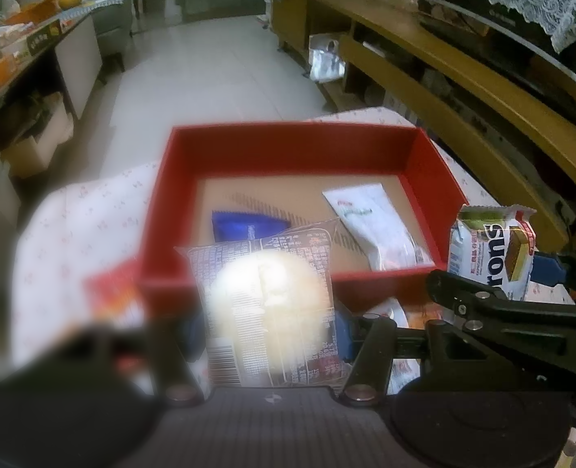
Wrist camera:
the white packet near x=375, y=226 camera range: 11.3 in
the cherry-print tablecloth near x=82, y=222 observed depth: 11.3 in
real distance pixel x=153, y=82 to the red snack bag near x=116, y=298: 49.3 in
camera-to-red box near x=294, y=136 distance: 12.7 in
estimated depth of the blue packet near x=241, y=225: 11.3 in
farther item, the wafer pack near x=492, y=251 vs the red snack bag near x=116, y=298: the red snack bag
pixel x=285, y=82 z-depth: 45.2 in
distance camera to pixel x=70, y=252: 10.5 in
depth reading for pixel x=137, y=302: 8.7 in
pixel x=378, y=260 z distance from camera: 10.2 in
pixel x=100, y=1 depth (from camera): 35.9 in
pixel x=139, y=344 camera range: 3.4 in
